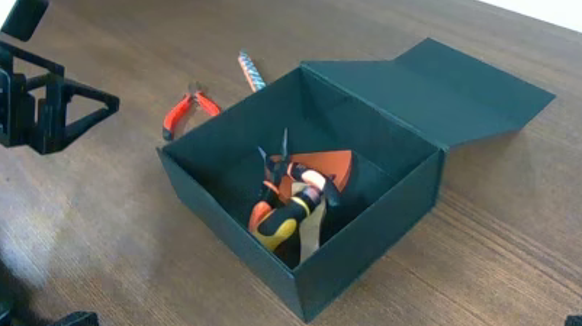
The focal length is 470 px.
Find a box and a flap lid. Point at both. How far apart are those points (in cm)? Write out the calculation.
Box: at (396, 109), depth ≈ 47.3 cm
Flap lid: at (460, 102), depth ≈ 57.6 cm
Gap across the image ≈ 9.6 cm
Depth gap = 57.6 − 47.3 = 10.3 cm
Straight-line distance = √(gap across the image² + depth gap²) = √(9.6² + 10.3²) = 14.1 cm
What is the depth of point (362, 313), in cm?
40.8
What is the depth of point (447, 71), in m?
0.639
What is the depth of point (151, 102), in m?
0.631
